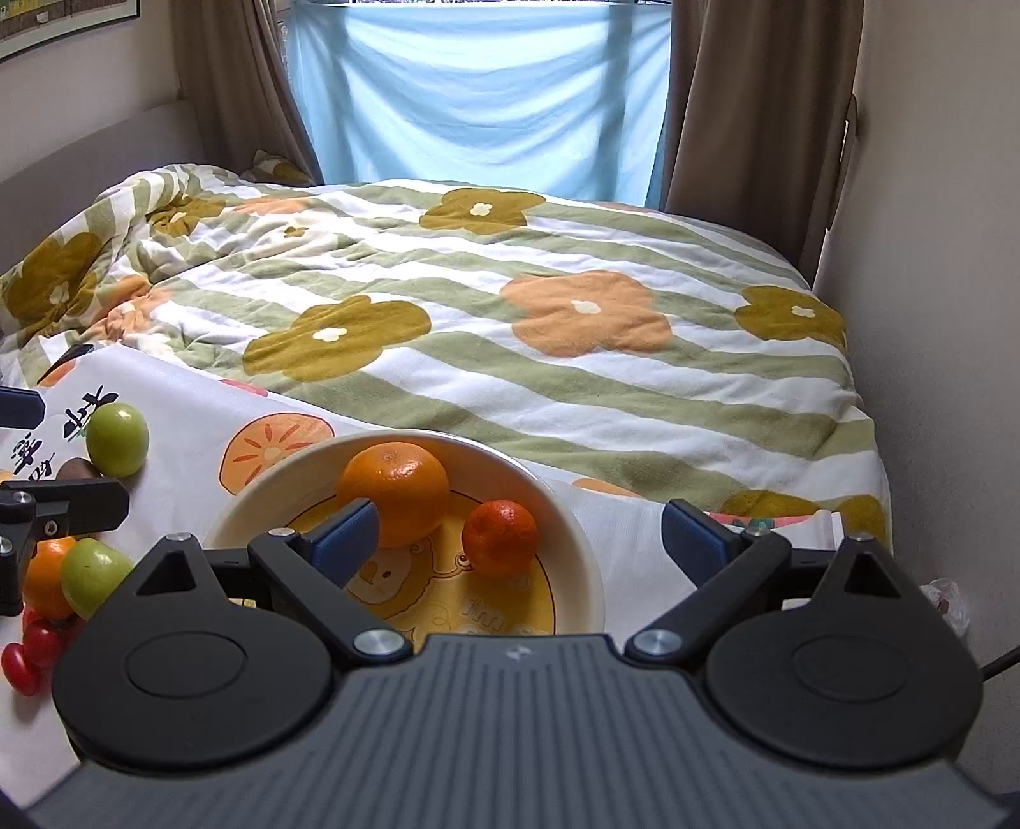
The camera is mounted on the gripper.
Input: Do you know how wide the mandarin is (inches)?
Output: ~1.5 inches
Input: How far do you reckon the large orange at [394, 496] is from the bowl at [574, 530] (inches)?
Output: ~3.5 inches
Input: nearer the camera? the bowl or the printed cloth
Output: The bowl
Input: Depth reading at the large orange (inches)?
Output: ~8.8 inches
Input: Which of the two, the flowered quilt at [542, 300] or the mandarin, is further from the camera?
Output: The flowered quilt
